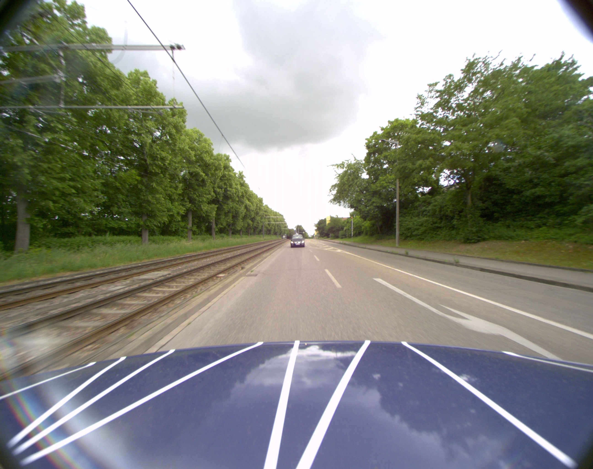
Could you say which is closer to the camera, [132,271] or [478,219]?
[132,271]

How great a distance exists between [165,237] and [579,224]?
2894 cm

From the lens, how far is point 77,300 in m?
6.07

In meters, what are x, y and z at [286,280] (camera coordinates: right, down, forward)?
(-0.41, 1.60, 7.68)

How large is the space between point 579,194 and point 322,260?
12.5 m

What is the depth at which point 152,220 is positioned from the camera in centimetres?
1834

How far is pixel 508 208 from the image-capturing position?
13.3 meters

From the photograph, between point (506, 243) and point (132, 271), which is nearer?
point (132, 271)

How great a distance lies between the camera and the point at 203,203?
27833 mm

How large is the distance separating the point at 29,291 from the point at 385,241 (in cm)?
2853

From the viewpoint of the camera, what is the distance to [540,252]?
10.1m

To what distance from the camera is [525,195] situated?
11832 mm

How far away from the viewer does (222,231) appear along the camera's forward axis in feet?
142

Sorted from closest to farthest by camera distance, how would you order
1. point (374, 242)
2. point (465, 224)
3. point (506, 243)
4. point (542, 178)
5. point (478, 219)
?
point (542, 178) < point (506, 243) < point (478, 219) < point (465, 224) < point (374, 242)

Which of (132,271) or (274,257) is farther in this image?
(274,257)

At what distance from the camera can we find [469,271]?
9244mm

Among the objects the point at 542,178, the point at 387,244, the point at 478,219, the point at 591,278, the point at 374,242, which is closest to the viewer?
the point at 591,278

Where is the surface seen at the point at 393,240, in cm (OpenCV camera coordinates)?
(1173, 48, 2556)

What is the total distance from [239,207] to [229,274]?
3135 centimetres

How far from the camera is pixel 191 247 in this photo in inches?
837

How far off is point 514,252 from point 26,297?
67.6 ft

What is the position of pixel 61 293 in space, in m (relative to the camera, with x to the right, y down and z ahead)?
(-7.99, 1.90, 7.05)

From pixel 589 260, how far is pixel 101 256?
22.9 meters
